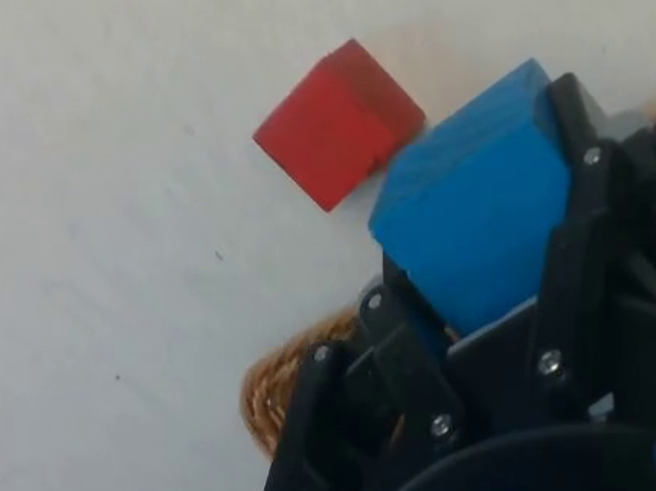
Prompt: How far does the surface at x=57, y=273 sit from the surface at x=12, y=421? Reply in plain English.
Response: roughly 12.1 centimeters

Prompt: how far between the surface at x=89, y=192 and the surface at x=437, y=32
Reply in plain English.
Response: About 21.0 centimeters, straight-line.

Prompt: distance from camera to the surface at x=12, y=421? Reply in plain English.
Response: Approximately 60.0 centimeters.

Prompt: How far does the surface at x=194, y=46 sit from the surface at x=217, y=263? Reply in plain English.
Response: About 11.4 centimeters.

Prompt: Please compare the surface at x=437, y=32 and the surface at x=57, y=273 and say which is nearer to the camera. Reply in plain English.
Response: That's the surface at x=437, y=32.

